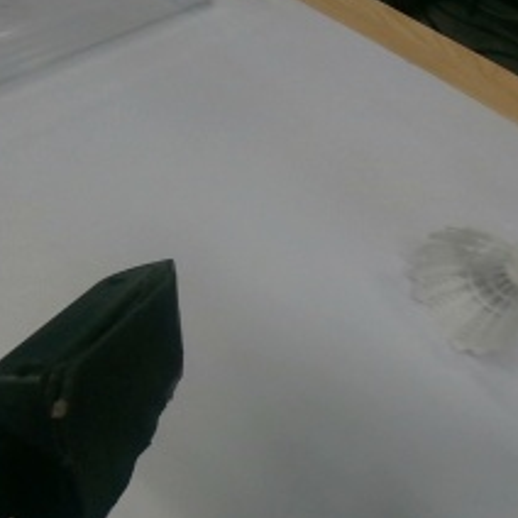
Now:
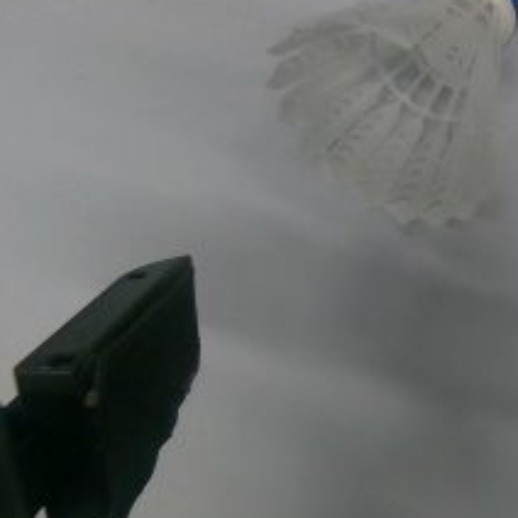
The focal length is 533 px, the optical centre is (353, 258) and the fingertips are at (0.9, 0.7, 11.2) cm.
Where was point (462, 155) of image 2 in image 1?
[500, 330]
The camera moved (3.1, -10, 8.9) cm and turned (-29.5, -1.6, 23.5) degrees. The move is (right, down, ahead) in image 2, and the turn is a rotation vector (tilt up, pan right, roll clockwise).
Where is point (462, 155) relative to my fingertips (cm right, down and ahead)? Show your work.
Same point in image 1: (500, 330)
Lens distortion: small
With the camera's turn undone = (500, 330) rotated by (29.5, 1.6, -23.5) degrees = (489, -26)
Disparity in y = -26 - 155 = -181 px
Pixels from centre = -26 - 258 = -284 px
Depth = (focal length * move down - pixels from centre * move ahead) / disparity = (533 * (-10) - (-284) * 8.9) / (-181) = (-5330 - (-2527.6)) / (-181) = -2802.4 / (-181) = 15.5 cm
Right of the camera = (x - centre x) * depth / focal length = (462 - 353) * 15.5 / 533 = 3.2 cm
Down from the camera = (y - centre y) * depth / focal length = (155 - 258) * 15.5 / 533 = -3.0 cm
Offset = (right, down, depth) - fingertips = (3.2, -3.0, 15.5) - (0.9, 0.7, 11.2) = (2.3, -3.7, 4.3) cm
Between the fingers? no
